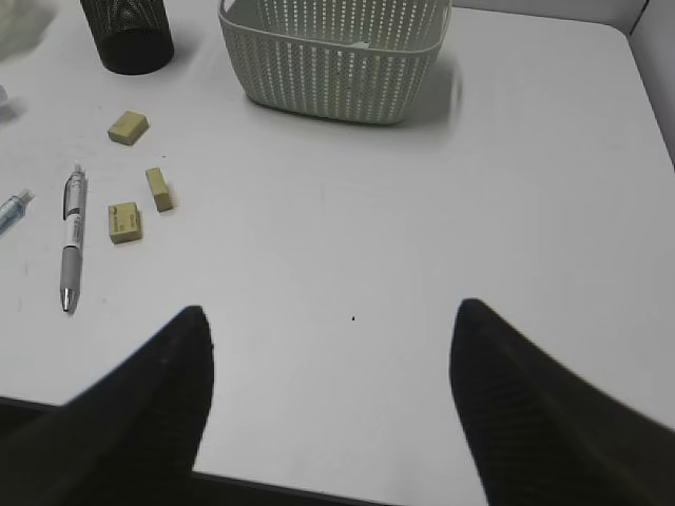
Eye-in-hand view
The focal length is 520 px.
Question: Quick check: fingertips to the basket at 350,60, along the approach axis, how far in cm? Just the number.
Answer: 36.2

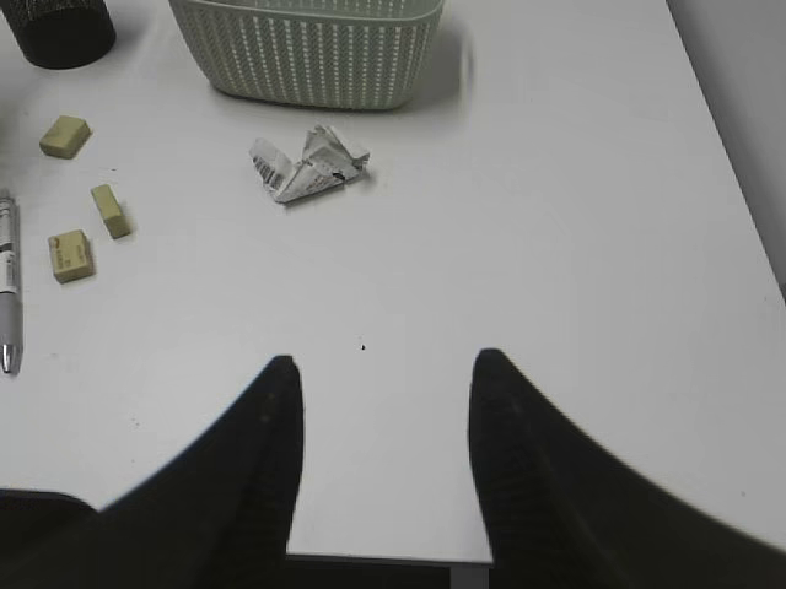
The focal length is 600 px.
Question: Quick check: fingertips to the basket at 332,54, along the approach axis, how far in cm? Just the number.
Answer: 36.3

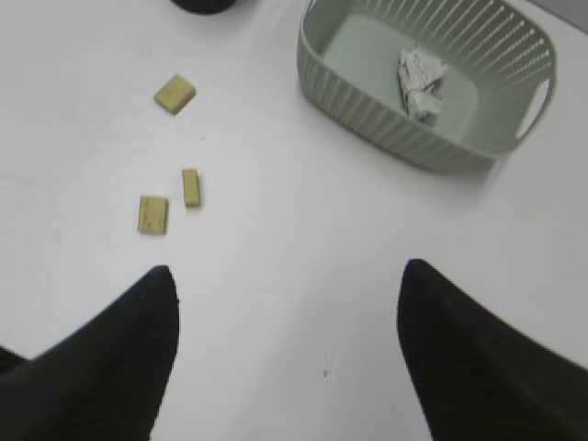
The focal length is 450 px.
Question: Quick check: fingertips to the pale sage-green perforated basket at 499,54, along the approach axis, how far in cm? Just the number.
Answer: 34.0

